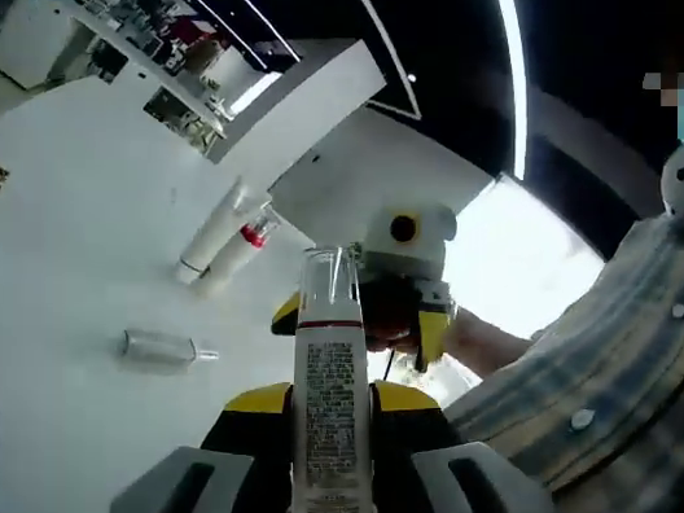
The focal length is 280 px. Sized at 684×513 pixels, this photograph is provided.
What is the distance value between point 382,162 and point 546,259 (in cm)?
215.4

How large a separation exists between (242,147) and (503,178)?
8.964 feet

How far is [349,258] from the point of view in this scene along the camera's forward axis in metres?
0.13

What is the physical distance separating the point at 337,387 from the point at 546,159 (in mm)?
2836

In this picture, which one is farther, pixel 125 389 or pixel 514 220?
pixel 514 220

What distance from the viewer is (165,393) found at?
0.672 ft

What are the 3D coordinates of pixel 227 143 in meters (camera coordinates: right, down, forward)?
(-1.152, -1.162, 2.444)

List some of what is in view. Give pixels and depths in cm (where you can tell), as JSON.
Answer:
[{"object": "upright tube", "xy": [214, 232], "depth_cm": 34.4}, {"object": "spray bottle", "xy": [329, 385], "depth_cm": 9.0}, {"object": "clear bottle", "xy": [163, 347]}]

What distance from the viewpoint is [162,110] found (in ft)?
7.29

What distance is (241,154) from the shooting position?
8.145 ft

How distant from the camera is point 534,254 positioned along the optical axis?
7.092 ft

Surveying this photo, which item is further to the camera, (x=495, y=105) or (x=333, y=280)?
(x=495, y=105)

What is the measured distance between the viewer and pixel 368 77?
2.58 meters

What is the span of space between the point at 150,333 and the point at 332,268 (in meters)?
0.23

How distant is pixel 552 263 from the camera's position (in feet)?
6.71

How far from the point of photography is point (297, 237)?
4.415ft

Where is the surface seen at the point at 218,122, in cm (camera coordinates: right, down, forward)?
(-120.9, -134.3, 228.7)
